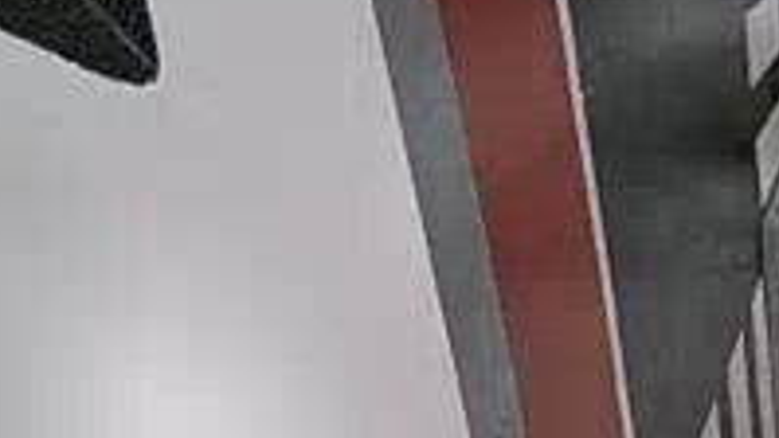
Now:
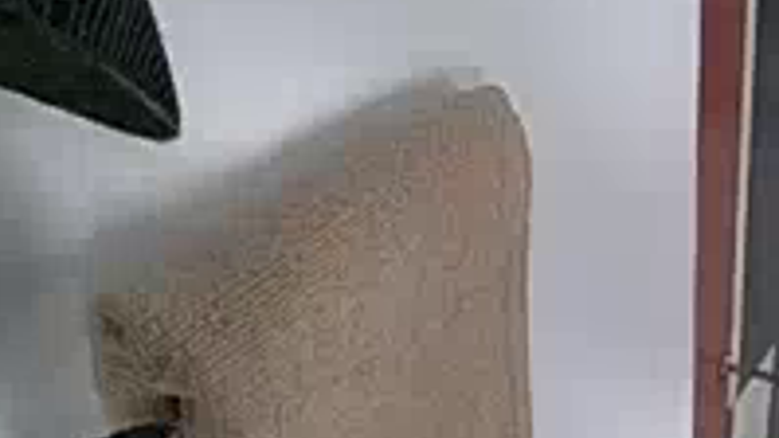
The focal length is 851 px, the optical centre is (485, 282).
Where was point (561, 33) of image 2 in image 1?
out of view
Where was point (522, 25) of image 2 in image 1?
out of view
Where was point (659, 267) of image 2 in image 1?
out of view
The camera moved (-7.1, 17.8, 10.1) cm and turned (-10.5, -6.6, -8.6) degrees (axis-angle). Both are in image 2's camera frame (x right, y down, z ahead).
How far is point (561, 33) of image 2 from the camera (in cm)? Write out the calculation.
In image 1: out of view, so can't triangulate
Depth ≈ 37.3 cm
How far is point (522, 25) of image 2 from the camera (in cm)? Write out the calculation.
In image 1: out of view, so can't triangulate
Depth ≈ 34.9 cm
